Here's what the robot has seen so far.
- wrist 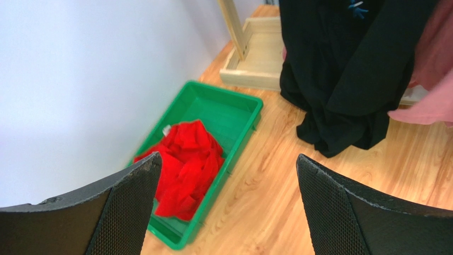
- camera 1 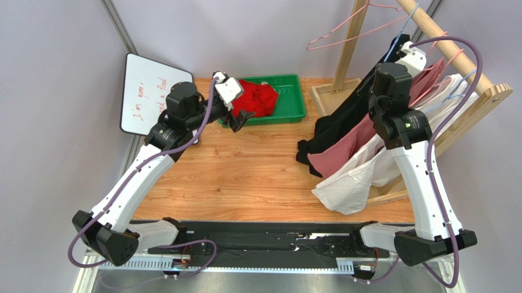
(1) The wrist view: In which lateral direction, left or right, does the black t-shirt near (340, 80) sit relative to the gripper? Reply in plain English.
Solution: Going by the photo, right.
